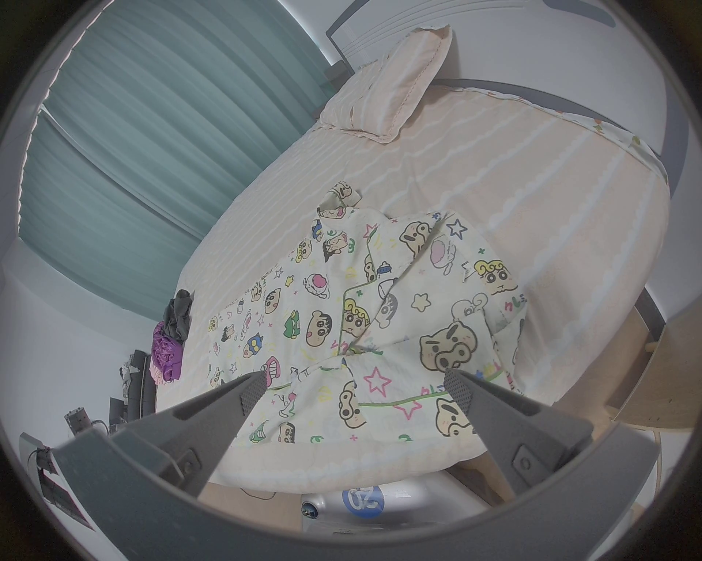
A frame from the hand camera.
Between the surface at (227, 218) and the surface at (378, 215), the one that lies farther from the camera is the surface at (227, 218).
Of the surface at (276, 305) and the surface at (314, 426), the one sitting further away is the surface at (276, 305).
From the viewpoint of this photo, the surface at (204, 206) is 129 cm away.
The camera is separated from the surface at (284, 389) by 24 cm.
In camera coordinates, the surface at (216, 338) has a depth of 42 cm.
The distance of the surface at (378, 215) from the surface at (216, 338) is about 49 cm.
